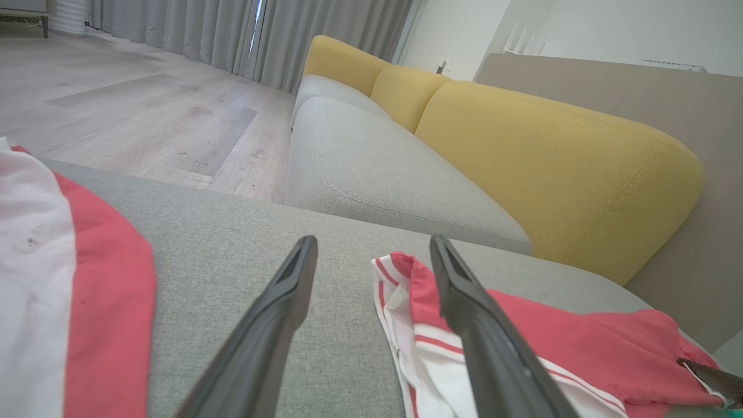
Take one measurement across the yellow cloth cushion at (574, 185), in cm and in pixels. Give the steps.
Physical size ≈ 110.2 cm
Edges: (415, 133), (682, 221)
Size in the image = sqrt((682 - 415)^2 + (221 - 133)^2) = 281 px
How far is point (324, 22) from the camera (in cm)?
293.7
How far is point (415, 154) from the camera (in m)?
0.865
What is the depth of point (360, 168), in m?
0.594
